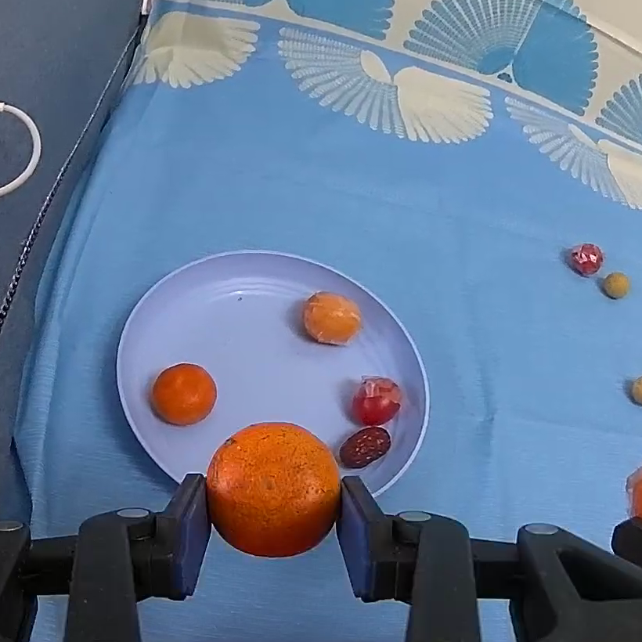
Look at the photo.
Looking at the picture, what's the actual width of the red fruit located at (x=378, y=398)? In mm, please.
Looks like 32 mm.
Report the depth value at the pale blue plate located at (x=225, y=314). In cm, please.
Roughly 40.1 cm.
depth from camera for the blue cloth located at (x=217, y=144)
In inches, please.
Around 20.5 in.
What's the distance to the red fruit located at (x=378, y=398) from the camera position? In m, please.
The depth is 0.365 m.
